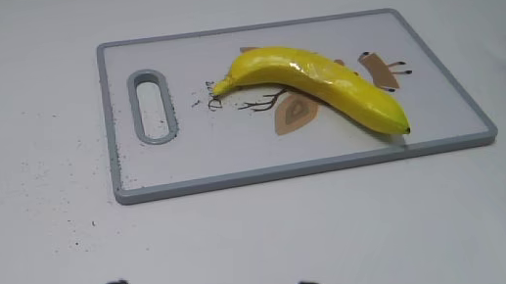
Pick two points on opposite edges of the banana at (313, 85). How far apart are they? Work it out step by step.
Real size ≈ 16.5 cm
Edges: (231, 66), (399, 105)
Size in the image = √((399 - 231)² + (105 - 66)²) = 172 px
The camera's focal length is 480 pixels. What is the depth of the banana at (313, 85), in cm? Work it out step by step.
Distance = focal length × real size / size in the image = 480 × 16.5 / 172 = 46.0 cm
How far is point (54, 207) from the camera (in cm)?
42.4
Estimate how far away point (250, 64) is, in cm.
48.5
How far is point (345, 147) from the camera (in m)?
0.45
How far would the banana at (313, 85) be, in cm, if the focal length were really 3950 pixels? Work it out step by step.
Distance = focal length × real size / size in the image = 3950 × 16.5 / 172 = 378.9 cm
